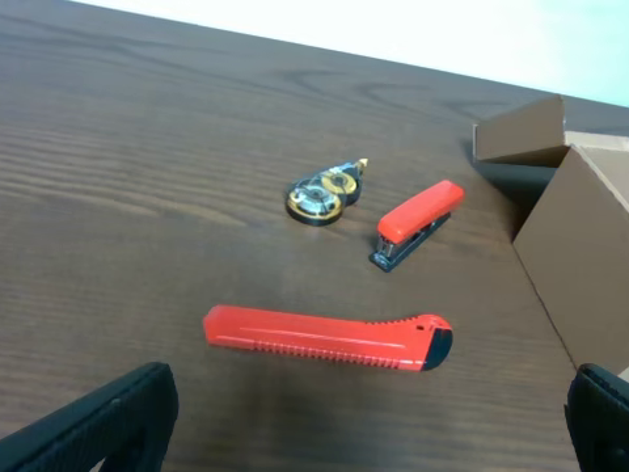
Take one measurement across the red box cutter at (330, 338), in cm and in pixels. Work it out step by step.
True size ≈ 14.4 cm
Endpoints: (205, 332), (451, 344)
Apparent size = sqrt((451 - 205)^2 + (344 - 332)^2) = 246 px
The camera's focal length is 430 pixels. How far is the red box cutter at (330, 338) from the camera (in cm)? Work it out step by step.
Distance from the camera = focal length * true size / apparent size = 430 * 14.4 / 246 = 25.2 cm
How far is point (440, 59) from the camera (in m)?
0.591
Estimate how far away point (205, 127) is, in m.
0.389
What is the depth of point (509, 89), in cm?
60.4
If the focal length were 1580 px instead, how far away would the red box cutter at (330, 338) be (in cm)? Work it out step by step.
Distance from the camera = focal length * true size / apparent size = 1580 * 14.4 / 246 = 92.5 cm
